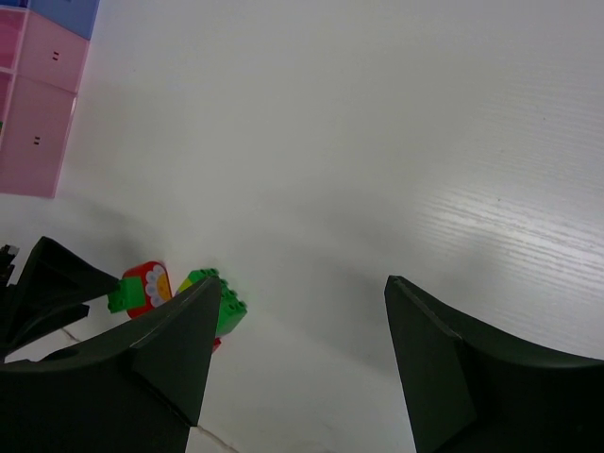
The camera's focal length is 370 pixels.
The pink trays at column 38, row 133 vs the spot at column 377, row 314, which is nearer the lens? The spot at column 377, row 314.
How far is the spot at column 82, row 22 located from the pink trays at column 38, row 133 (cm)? 15.9 centimetres.
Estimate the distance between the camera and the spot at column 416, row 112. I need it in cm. 31.6 centimetres.
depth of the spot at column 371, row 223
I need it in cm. 32.9 centimetres.
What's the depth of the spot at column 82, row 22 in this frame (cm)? 48.7 centimetres.
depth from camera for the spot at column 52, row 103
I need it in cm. 48.3 centimetres.
